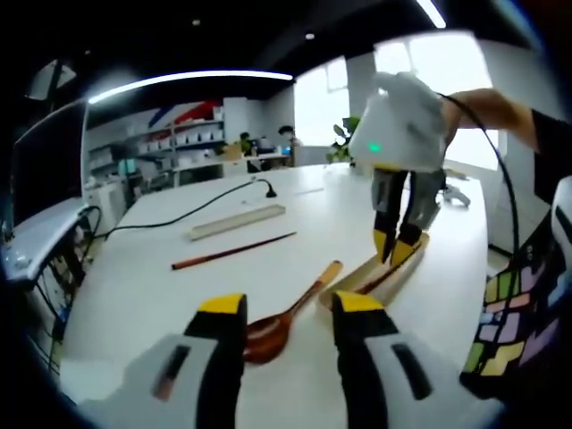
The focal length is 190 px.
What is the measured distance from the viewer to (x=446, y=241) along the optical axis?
0.885 ft

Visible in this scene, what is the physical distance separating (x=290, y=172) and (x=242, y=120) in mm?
4557

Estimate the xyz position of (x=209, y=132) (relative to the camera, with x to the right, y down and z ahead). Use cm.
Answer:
(-218.5, -213.1, 433.4)

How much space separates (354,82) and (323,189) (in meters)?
2.931

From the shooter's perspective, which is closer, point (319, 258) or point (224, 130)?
point (319, 258)

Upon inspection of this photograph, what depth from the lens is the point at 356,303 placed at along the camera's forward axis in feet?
0.313

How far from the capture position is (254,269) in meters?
0.250

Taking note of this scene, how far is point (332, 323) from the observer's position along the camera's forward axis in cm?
15.7

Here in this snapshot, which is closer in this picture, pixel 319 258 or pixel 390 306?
pixel 390 306

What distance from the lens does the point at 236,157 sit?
2.864 meters

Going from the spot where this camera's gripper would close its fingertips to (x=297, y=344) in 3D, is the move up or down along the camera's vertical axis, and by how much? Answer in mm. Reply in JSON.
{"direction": "down", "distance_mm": 68}

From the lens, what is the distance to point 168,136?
3764 millimetres

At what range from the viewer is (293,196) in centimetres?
59.9

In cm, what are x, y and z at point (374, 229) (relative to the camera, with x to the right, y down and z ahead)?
(9.8, 2.0, 20.4)

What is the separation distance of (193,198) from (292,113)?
4.296 meters

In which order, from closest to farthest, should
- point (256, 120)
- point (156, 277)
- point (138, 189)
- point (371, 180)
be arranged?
point (156, 277), point (371, 180), point (138, 189), point (256, 120)

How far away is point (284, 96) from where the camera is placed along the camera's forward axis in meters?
4.248

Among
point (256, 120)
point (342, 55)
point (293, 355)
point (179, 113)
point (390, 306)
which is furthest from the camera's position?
point (256, 120)

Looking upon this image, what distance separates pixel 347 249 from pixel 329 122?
11.851 ft

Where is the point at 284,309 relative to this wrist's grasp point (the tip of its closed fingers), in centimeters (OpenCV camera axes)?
(-0.5, 5.3, 5.5)

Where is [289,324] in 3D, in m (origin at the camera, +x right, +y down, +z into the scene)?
(-0.002, 0.105, 0.152)

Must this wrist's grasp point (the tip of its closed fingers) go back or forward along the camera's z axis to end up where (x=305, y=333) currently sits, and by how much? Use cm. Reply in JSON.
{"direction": "forward", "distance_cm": 2.4}

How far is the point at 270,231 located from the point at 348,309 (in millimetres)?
281

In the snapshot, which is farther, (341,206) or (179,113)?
(179,113)

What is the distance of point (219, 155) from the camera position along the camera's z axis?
3046 millimetres

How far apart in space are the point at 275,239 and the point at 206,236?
0.472 feet

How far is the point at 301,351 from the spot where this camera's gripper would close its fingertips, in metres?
0.071
